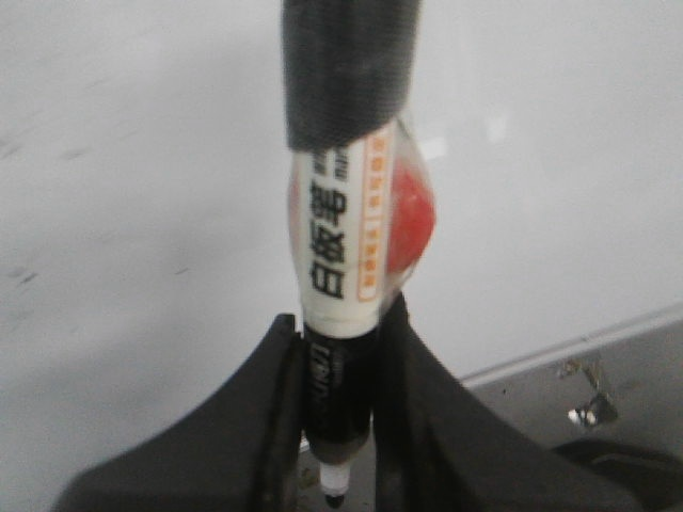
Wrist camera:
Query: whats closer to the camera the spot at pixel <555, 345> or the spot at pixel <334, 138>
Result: the spot at pixel <334, 138>
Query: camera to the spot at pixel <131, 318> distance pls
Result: roughly 22.3 centimeters
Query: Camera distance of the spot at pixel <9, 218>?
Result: roughly 17.9 centimeters
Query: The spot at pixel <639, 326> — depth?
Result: roughly 34.2 centimeters
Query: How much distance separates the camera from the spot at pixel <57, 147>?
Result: roughly 16.9 centimeters
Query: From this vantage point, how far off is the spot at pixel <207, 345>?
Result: roughly 24.6 centimeters
